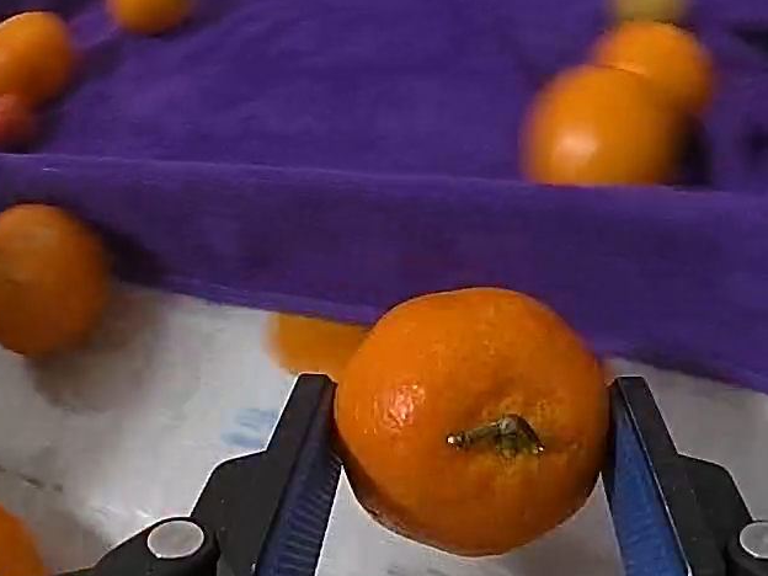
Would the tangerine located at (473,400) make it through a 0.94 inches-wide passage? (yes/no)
no
